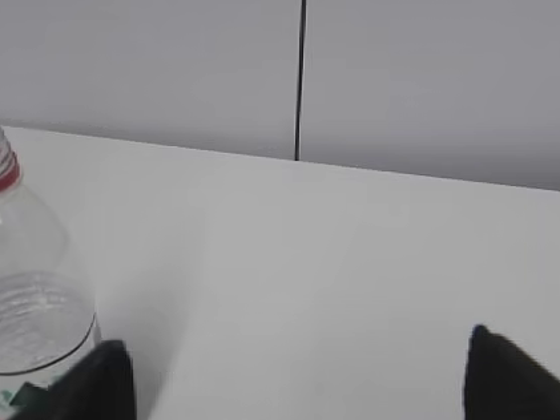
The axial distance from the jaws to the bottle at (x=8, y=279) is 13.8 centimetres.
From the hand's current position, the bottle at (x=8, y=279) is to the left.
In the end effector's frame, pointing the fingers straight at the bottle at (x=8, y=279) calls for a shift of 11.5 centimetres left and 5.2 centimetres down.
